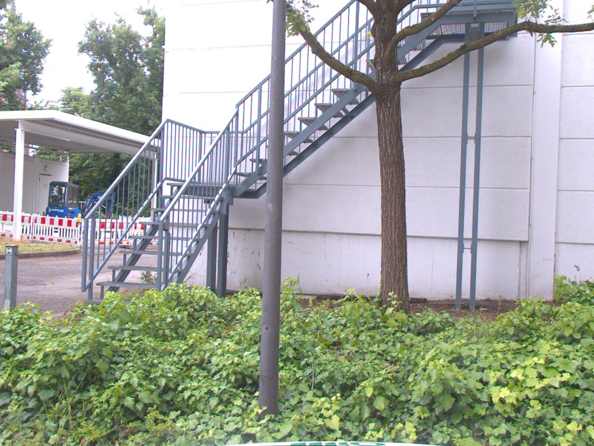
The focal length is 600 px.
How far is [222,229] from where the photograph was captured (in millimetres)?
10524

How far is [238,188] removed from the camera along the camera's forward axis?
978 cm

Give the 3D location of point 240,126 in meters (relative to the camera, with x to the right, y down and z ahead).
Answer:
(-0.97, -1.58, 10.31)

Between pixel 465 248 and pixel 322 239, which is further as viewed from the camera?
pixel 322 239

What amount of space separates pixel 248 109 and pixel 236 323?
487 centimetres

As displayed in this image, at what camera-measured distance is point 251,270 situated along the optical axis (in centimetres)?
1040

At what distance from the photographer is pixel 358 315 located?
4863 millimetres

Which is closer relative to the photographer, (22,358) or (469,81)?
(22,358)

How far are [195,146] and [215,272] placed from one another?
2.27 meters

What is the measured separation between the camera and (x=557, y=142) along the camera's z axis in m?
9.07

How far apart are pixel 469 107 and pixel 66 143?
25.4 m

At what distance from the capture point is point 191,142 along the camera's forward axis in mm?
10642

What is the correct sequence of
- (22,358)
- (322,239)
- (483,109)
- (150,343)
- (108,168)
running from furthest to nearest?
(108,168), (322,239), (483,109), (150,343), (22,358)

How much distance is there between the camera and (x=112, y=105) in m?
36.3

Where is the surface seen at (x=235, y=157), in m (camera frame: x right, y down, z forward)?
(-1.06, -1.08, 10.45)

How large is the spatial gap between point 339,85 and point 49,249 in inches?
547

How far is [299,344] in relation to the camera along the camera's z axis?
169 inches

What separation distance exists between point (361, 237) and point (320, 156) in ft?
4.77

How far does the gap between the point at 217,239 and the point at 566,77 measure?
19.6 ft

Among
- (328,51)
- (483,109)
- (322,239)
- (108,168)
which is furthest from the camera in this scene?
(108,168)

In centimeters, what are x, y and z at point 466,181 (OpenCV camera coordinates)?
(259, -61, 911)

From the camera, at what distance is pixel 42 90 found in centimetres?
5044
